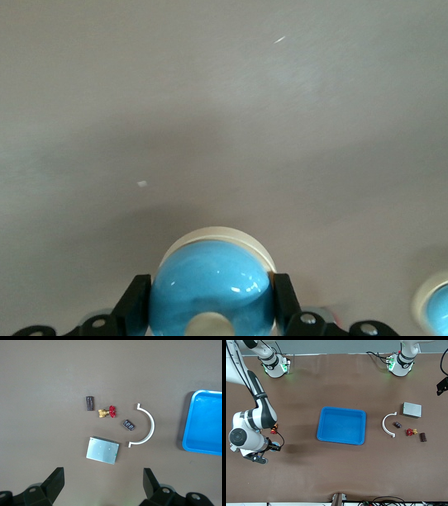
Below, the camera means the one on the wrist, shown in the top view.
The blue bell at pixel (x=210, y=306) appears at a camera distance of 12.5 cm.
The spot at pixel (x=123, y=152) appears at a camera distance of 27.5 cm.
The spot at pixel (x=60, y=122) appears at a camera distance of 27.0 cm.
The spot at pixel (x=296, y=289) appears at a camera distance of 30.1 cm.
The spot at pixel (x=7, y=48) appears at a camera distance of 25.9 cm.
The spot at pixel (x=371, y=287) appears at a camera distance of 30.3 cm.
